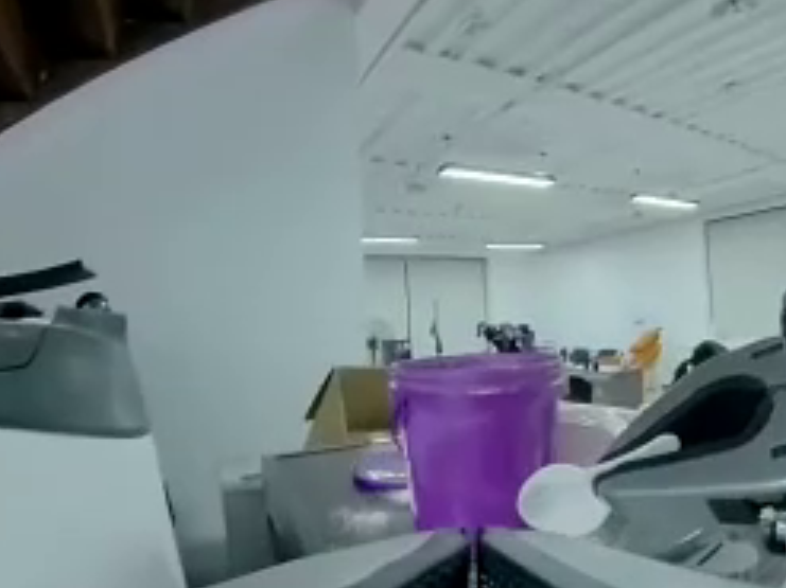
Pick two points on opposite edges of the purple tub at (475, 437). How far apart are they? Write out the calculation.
True size ≈ 13.3 cm
Edge pixels: (399, 446), (555, 433)
Size in the image = √((555 − 399)² + (446 − 433)²) = 157 px
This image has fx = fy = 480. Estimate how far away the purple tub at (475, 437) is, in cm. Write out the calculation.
Distance = focal length × true size / size in the image = 480 × 13.3 / 157 = 40.7 cm
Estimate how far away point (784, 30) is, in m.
2.219
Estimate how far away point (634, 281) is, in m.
5.614
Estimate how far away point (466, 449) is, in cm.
37.6
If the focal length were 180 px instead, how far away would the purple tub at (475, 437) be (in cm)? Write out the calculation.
Distance = focal length × true size / size in the image = 180 × 13.3 / 157 = 15.2 cm
